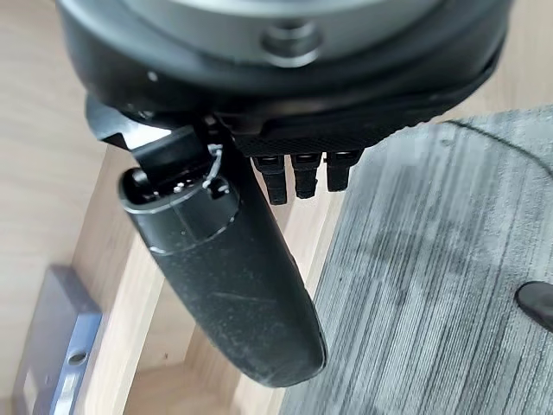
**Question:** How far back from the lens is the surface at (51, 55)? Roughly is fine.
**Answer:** Maybe 19 in.

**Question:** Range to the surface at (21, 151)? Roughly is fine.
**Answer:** Approximately 18 in.

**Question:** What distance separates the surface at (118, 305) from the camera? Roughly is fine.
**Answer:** Somewhere near 15 in.

